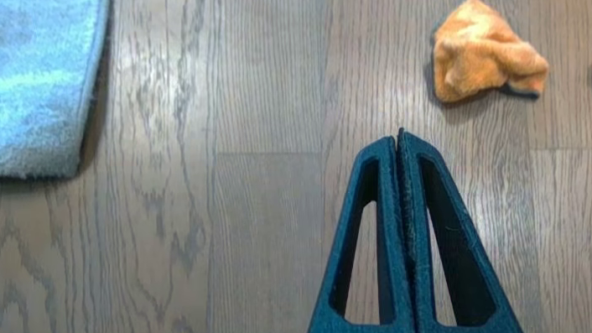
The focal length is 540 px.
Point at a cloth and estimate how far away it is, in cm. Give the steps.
Pixel: (485, 49)
Opposite edges: (433, 53), (531, 45)
Span in the image = √((531 − 433)² + (53 − 45)²) = 98 px
Physical span ≈ 11.7 cm
Distance = focal length × physical span ÷ span in the image = 540 × 11.7 ÷ 98 = 64.5 cm
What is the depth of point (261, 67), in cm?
66.3
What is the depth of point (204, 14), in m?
0.676
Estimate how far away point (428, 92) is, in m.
0.659
